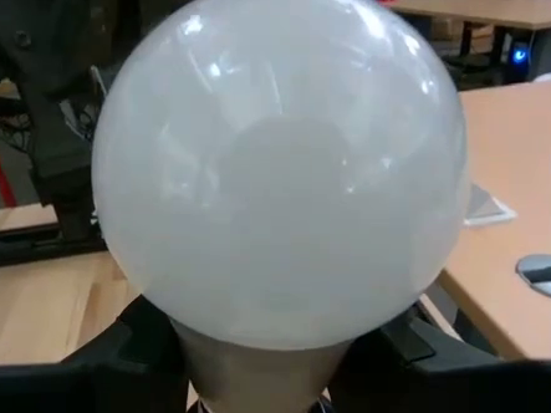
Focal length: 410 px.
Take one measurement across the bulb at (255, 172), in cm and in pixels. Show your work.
Actual size ≈ 5.6 cm
Opposite edges: (93, 172), (467, 172)
Size in the image = 467 - 93 = 374 px
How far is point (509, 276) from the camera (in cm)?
42.2
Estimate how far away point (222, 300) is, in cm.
5.8
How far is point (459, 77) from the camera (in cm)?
320.9
